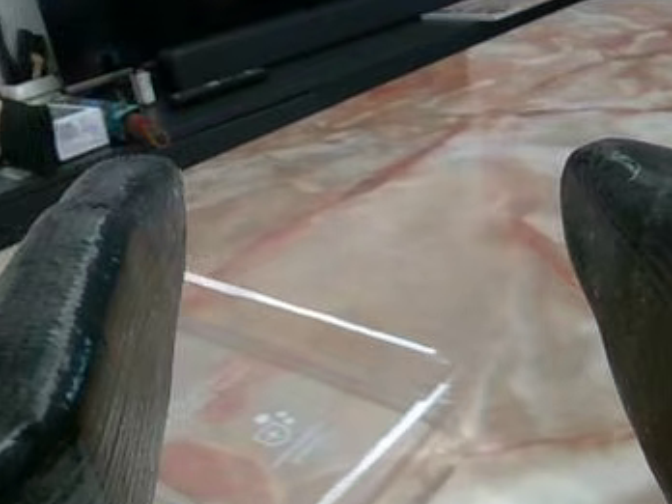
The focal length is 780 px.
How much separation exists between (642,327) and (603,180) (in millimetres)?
17

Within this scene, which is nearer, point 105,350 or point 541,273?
point 105,350

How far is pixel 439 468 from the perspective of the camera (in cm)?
23.4

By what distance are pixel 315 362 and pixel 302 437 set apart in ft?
0.136

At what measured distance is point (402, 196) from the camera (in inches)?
16.75

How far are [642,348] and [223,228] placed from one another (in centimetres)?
35.8

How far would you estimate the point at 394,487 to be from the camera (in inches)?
9.03

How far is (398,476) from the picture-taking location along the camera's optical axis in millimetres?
234

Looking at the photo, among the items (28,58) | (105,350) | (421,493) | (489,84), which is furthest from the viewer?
(28,58)

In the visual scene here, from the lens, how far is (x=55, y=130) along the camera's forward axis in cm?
106.3

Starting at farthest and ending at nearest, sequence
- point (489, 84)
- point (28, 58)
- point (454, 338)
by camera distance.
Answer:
1. point (28, 58)
2. point (489, 84)
3. point (454, 338)

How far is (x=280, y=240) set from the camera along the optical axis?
40.0cm

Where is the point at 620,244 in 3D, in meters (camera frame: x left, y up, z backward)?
(-0.030, 0.001, -0.083)

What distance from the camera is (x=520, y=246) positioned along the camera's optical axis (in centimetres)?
35.0

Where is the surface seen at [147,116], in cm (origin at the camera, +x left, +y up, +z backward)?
(27.7, 19.8, -112.6)

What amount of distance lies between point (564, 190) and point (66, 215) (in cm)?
6.2

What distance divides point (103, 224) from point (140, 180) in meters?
0.012

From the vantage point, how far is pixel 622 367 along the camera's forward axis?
88mm

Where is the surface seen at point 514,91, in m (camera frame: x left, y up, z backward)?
(-0.127, 0.116, -0.566)

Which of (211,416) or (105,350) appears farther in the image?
(211,416)

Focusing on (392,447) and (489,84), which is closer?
(392,447)

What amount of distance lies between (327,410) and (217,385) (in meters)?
0.047

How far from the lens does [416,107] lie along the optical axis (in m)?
0.574
